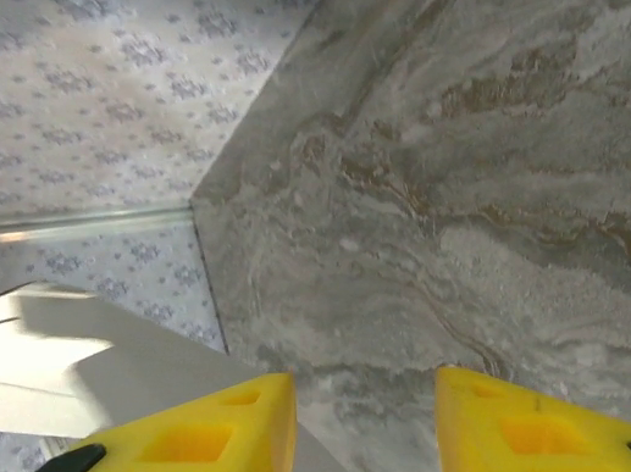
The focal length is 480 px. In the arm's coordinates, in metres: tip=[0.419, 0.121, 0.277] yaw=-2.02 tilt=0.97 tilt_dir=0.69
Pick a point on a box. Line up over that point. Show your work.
Box: pixel (66, 359)
Where the gripper would land: right of the image
Gap right in the image: about -0.151 m
Gap up in the image: about -0.030 m
Image right, in the arm's axes = (cos(yaw), sin(yaw)) = (cos(-2.02), sin(-2.02)) = (-0.434, -0.901)
Image up, in the arm's axes = (-sin(yaw), cos(yaw)) = (0.901, -0.434)
Move = gap right * image right + gap up * image up = -0.151 * (-0.434, -0.901) + (-0.030) * (0.901, -0.434) = (0.039, 0.149) m
New position = tip + move = (0.419, 0.121) + (0.039, 0.149) = (0.458, 0.270) m
Length of the move = sqrt(0.039^2 + 0.149^2) = 0.154 m
Lined up already (within 0.02 m)? 0.154 >= 0.02, so no
